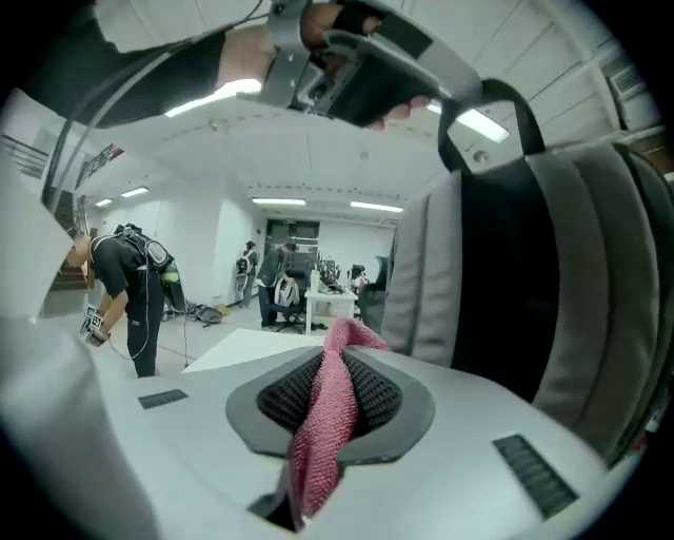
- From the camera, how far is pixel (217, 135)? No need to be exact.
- Approx. 145 centimetres
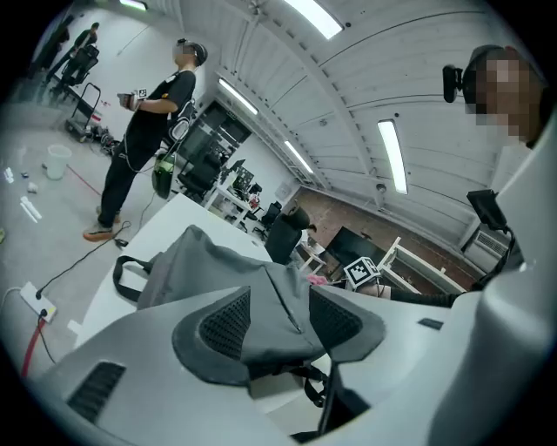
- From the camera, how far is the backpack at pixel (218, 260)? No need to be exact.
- Approx. 28 centimetres
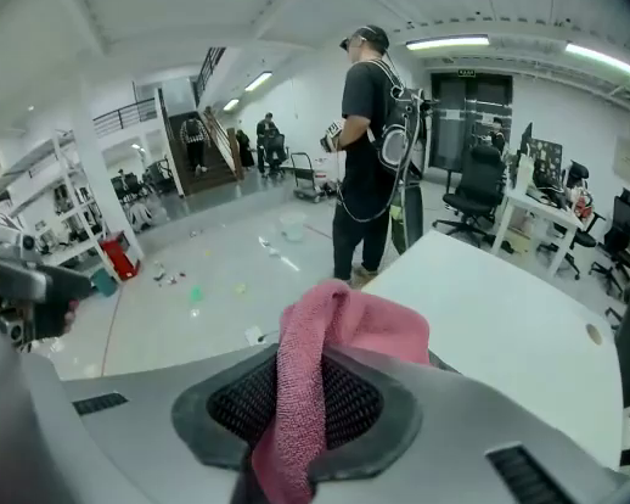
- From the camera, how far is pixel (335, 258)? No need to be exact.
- Approx. 130 centimetres
